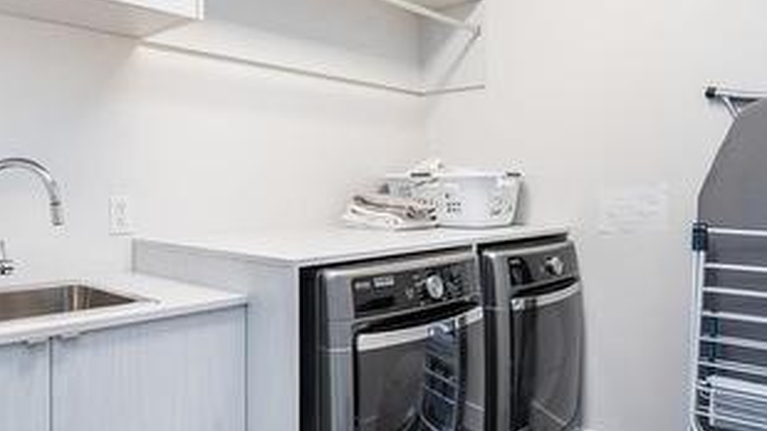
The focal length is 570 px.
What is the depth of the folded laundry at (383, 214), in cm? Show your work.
Opposite edges: (342, 213), (436, 221)
True size ≈ 36.7 cm
Apparent size = √((436 - 342)² + (221 - 213)²) = 94 px
Distance from the camera = focal length · true size / apparent size = 570 · 36.7 / 94 = 222.5 cm
